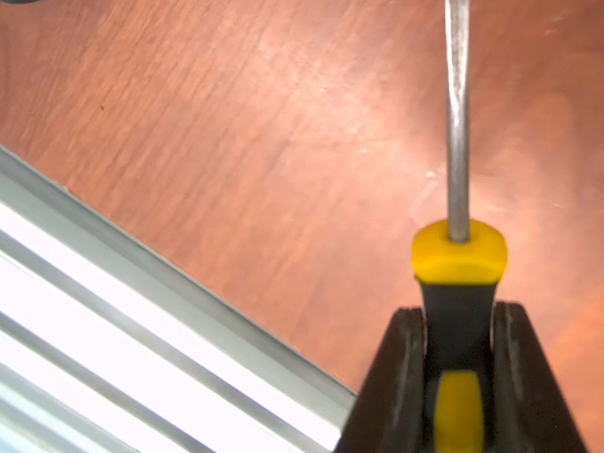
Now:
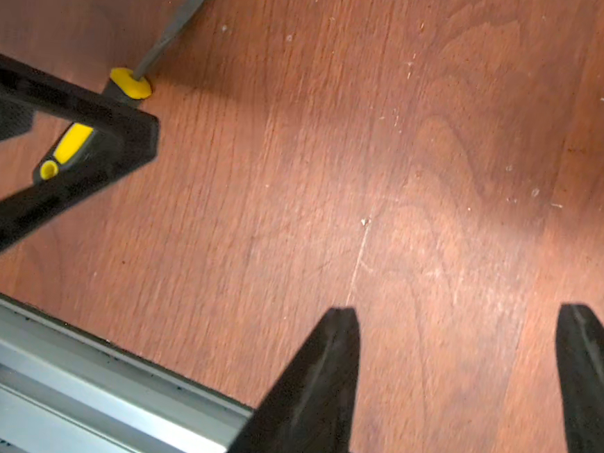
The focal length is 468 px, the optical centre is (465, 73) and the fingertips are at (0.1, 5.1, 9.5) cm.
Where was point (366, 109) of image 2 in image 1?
[481, 50]
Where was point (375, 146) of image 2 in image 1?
[476, 97]
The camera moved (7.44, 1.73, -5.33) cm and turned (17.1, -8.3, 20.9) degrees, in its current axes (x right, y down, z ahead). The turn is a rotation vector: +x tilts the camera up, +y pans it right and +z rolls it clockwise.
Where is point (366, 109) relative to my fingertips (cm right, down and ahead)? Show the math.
Same point in image 1: (481, 50)
Lens distortion: small
With the camera's turn undone = (481, 50) rotated by (-17.1, 8.3, -20.9) degrees = (566, 173)
Shift in x = 566 - 366 = 200 px
Pixels from centre = 566 - 465 = 101 px
Depth = (focal length · move right - pixels from centre · move ahead) / shift = (468 · 7.44 - 101 · (-5.33)) / 200 = (3481.92 - (-538.33)) / 200 = 4020.25 / 200 = 20.1 cm
Right of the camera ≈ -4.2 cm
Down from the camera ≈ 1.4 cm
Offset = (right, down, depth) - fingertips = (-4.2, 1.4, 20.1) - (0.1, 5.1, 9.5) = (-4.3, -3.7, 10.6) cm
Between the fingers? no
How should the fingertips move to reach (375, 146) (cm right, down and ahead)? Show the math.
Same point in image 1: (476, 97)
Lens distortion: small
With the camera's turn undone = (476, 97) rotated by (-17.1, 8.3, -20.9) degrees = (581, 223)
Shift in x = 581 - 375 = 206 px
Pixels from centre = 581 - 465 = 116 px
Depth = (focal length · move right - pixels from centre · move ahead) / shift = (468 · 7.44 - 116 · (-5.33)) / 206 = (3481.92 - (-618.28)) / 206 = 4100.2 / 206 = 19.9 cm
Right of the camera ≈ -3.8 cm
Down from the camera ≈ 2.9 cm
Offset = (right, down, depth) - fingertips = (-3.8, 2.9, 19.9) - (0.1, 5.1, 9.5) = (-3.9, -2.2, 10.4) cm
Between the fingers? no
